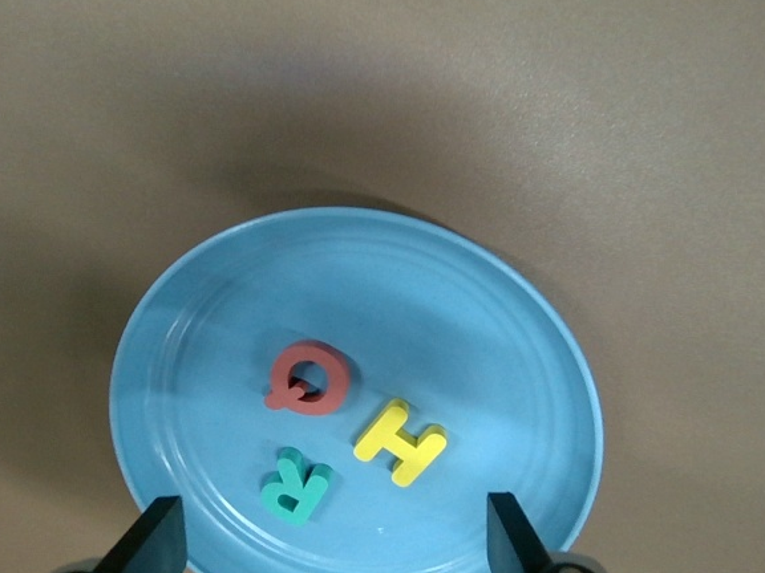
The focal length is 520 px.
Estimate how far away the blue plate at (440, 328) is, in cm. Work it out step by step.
Real span ~ 19.2 cm
Edge pixels: (110, 413), (600, 422)
Span in the image = sqrt((600 - 110)**2 + (422 - 413)**2) = 490 px
Depth = focal length * real span / span in the image = 520 * 19.2 / 490 = 20.4 cm
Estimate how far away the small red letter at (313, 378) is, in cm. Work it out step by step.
Real span ~ 3.2 cm
Edge pixels: (272, 371), (348, 384)
Span in the image = sqrt((348 - 272)**2 + (384 - 371)**2) = 77 px
Depth = focal length * real span / span in the image = 520 * 3.2 / 77 = 21.6 cm
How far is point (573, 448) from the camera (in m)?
0.199
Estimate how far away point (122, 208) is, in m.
0.207
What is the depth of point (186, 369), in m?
0.218
